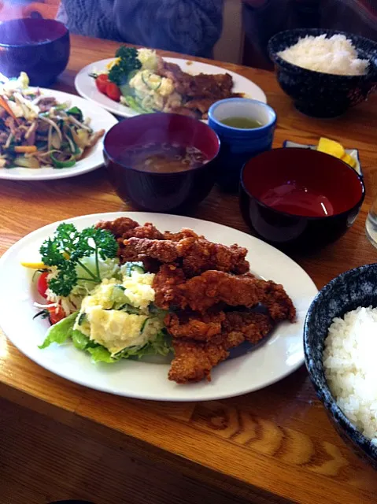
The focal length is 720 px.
hey which is further back, the white round plate at (185, 65) or the blue ceramic cup
Reply in plain English. Answer: The more distant is the white round plate.
Taking 30 centimetres as the threshold, is the dark red bowl at (309, 179) beyond it from the camera? Answer: Yep
How far does the cooked meat slice at (222, 292) lie from the point of view of this shot? Reply in plain English. Answer: Roughly 57.4 centimetres from the viewpoint.
